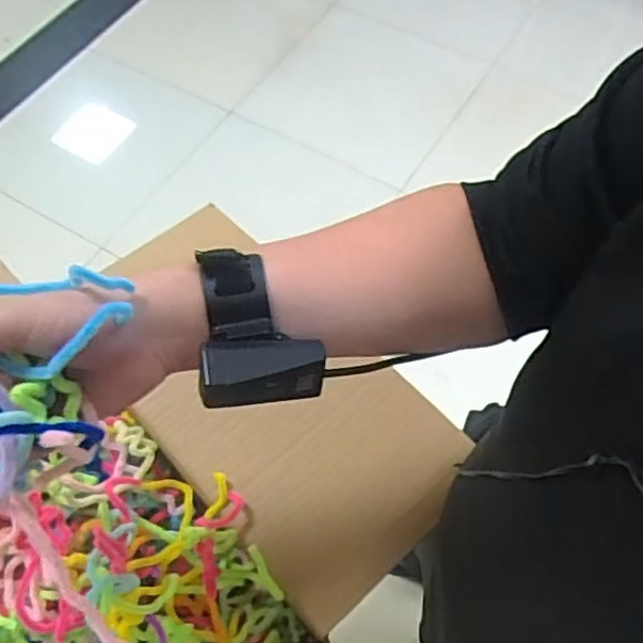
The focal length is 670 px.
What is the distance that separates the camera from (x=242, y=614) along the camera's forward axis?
0.60 m

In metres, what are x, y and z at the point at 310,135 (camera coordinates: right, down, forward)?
(-0.038, -0.664, 2.418)

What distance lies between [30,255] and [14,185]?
0.29 m

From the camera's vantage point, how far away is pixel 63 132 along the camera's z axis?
2.26 m

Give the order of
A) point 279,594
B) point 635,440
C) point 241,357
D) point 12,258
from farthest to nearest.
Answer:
1. point 12,258
2. point 279,594
3. point 241,357
4. point 635,440

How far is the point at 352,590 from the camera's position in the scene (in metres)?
0.53

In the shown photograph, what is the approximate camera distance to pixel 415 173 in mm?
2400

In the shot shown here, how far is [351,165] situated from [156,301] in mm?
2186

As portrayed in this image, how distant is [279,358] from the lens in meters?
0.36

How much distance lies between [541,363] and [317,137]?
2196 mm

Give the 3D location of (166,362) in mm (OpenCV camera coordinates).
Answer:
(-88, 23, 381)

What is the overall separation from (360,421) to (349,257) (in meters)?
0.23

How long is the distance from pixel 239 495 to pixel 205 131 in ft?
6.62

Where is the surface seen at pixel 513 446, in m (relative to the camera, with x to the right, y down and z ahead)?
(0.106, 0.069, 0.368)

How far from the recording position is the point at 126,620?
52.3cm

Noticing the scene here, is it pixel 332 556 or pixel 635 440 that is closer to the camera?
pixel 635 440

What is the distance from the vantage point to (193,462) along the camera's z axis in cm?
58.4

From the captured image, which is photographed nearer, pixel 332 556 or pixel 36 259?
pixel 332 556

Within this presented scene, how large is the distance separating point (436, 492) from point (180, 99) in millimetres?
1981

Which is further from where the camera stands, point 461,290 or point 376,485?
point 376,485

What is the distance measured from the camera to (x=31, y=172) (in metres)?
2.26

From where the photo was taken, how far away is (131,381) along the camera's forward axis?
14.80 inches

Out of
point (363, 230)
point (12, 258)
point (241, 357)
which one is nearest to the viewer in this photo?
point (241, 357)
